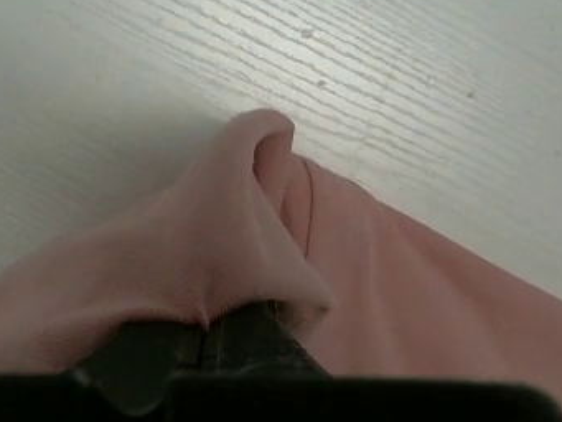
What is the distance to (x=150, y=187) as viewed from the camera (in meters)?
0.233

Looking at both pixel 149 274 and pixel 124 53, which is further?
pixel 124 53

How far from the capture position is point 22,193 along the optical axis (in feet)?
0.761

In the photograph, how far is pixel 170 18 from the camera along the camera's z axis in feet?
0.745

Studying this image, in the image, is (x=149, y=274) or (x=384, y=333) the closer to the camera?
(x=149, y=274)

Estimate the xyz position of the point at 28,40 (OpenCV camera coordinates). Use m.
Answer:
(-0.090, -0.061, 0.223)

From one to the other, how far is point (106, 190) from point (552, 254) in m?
0.174

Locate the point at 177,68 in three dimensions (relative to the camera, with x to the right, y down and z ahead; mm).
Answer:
(-37, -51, 230)

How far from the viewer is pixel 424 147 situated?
0.806ft

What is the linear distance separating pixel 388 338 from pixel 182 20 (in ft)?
0.459

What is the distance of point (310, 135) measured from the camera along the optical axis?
0.239m

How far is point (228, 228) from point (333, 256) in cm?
11.1

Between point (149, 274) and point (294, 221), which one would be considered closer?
point (149, 274)

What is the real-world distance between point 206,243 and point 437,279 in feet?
0.469

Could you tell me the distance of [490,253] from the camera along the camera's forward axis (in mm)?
256

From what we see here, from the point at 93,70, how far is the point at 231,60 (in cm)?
5.0

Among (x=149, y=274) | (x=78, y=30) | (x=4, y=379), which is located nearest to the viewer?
(x=4, y=379)

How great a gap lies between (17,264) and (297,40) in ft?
0.405

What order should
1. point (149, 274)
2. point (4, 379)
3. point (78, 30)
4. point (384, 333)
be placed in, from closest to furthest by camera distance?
point (4, 379), point (149, 274), point (78, 30), point (384, 333)

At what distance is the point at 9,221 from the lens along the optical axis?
0.234 metres

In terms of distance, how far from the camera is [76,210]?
0.763 ft

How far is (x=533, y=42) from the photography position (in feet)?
0.800

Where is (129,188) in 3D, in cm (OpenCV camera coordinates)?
(-5.5, -0.8, 23.3)
